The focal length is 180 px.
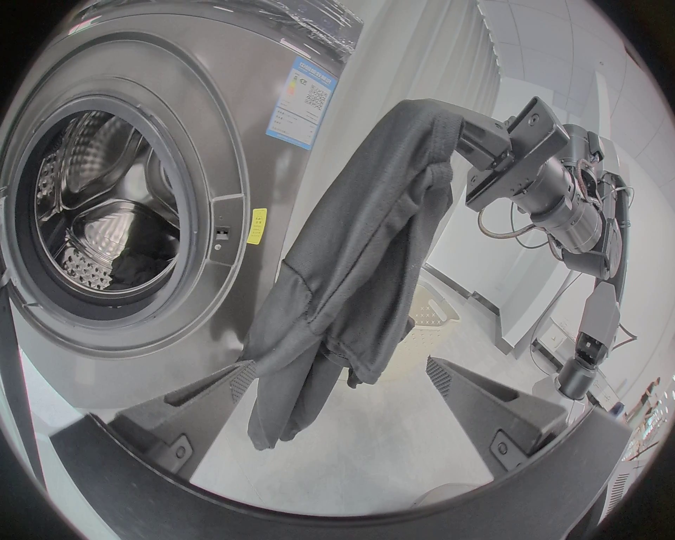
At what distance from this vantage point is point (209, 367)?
1.072ft

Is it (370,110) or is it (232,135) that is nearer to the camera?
(232,135)

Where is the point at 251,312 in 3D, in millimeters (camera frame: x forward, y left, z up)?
(326, 165, -83)

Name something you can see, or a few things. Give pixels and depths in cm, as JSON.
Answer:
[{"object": "laundry basket", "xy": [432, 313], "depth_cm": 65.5}]

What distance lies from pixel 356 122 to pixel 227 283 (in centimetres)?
81.1

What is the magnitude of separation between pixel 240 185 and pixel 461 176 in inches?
84.81

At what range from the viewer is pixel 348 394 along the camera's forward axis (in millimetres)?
544

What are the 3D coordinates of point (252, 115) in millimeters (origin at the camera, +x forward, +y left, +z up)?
(156, 95, 175)

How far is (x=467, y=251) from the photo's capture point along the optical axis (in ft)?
6.195

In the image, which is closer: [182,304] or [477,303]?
[182,304]

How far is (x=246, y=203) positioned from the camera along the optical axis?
0.715ft

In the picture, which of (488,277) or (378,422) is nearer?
(378,422)

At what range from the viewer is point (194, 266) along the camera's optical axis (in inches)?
8.64

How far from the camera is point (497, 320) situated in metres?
1.562

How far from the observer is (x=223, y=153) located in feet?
0.549

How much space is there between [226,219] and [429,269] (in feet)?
7.962

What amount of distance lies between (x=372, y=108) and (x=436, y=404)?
1284 millimetres

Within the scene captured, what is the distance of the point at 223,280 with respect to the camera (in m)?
0.257
